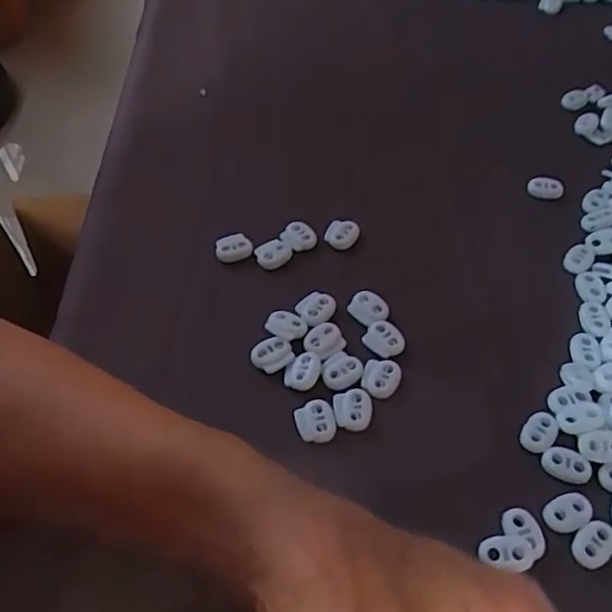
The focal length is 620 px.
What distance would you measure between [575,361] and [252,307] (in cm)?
18.5

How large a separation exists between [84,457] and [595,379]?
0.248 metres

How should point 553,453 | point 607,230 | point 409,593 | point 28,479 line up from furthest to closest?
point 607,230 > point 553,453 > point 28,479 > point 409,593

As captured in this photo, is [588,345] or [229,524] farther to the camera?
[588,345]

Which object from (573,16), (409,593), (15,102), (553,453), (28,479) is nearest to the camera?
(409,593)

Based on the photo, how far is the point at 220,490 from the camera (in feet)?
0.689

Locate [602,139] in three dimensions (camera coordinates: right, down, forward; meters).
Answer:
(0.215, -0.121, 0.447)

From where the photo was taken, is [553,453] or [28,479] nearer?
[28,479]

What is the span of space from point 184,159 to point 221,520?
37.1cm

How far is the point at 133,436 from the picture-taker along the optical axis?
23.9 centimetres

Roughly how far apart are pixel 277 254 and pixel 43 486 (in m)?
0.190

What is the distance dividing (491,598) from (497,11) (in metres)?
0.558

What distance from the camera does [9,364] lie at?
271mm

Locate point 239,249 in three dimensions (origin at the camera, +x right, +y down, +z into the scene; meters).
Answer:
(-0.041, -0.035, 0.379)

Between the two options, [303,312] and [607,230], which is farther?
[607,230]

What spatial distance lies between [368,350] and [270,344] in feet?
0.174

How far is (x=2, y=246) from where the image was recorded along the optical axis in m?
0.736

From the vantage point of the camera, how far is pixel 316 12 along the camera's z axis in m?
0.606

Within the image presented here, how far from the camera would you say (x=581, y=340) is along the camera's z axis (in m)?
0.338

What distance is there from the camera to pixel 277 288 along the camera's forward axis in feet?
1.224

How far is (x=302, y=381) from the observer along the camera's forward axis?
31.9 cm

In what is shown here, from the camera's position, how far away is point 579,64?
0.553 meters

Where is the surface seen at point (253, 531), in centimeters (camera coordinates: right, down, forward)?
(-1.6, 7.1, 19.5)
